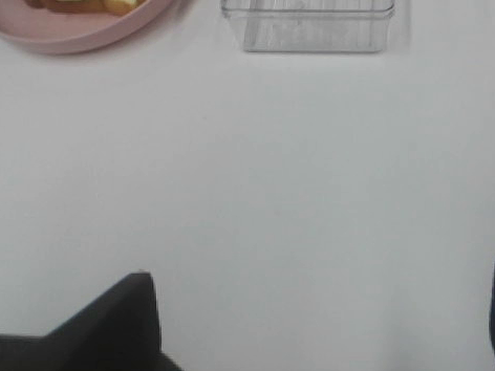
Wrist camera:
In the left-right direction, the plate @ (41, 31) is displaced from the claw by 0.231 m to the left.
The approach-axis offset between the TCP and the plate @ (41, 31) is 0.375 m.
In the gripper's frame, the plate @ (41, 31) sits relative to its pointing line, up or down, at 0.017 m up.
